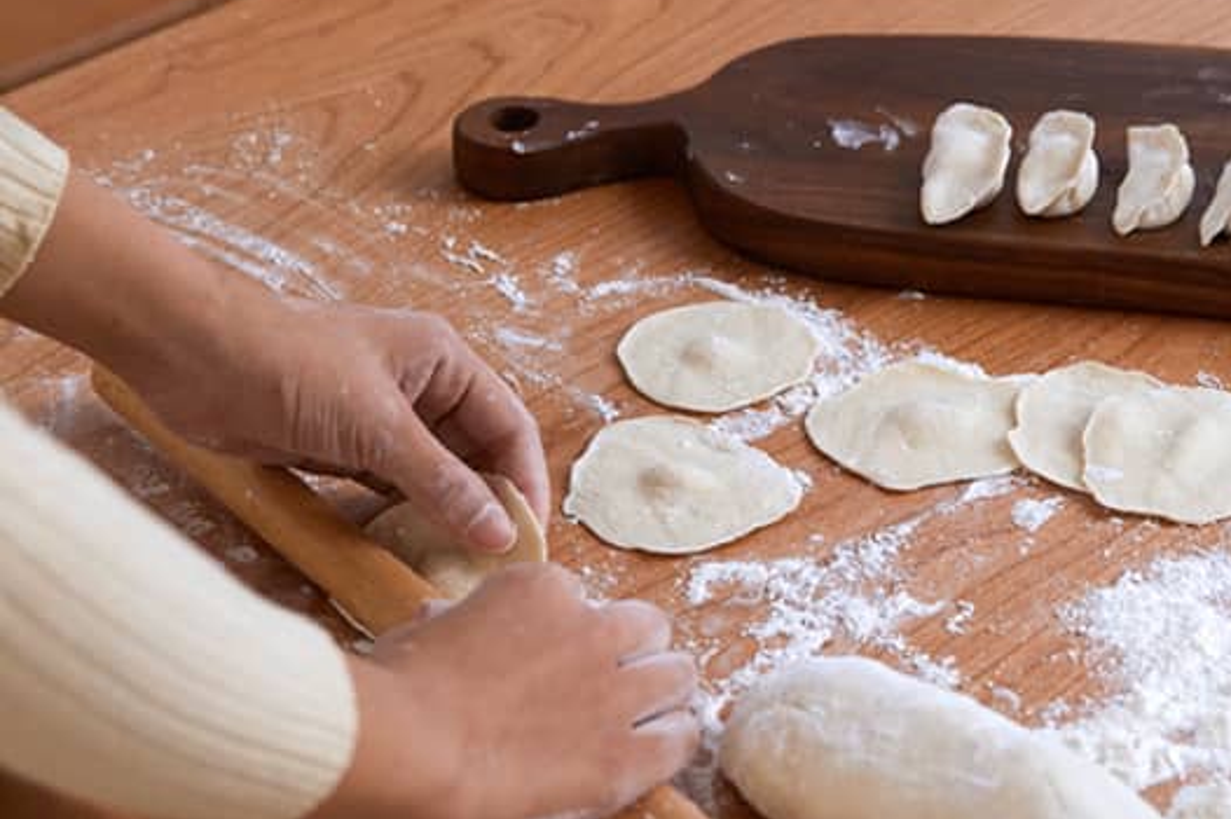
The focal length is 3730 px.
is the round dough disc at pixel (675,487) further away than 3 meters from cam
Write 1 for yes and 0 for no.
0
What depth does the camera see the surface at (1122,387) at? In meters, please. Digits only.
1.44
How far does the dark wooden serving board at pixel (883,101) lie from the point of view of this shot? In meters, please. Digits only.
1.56
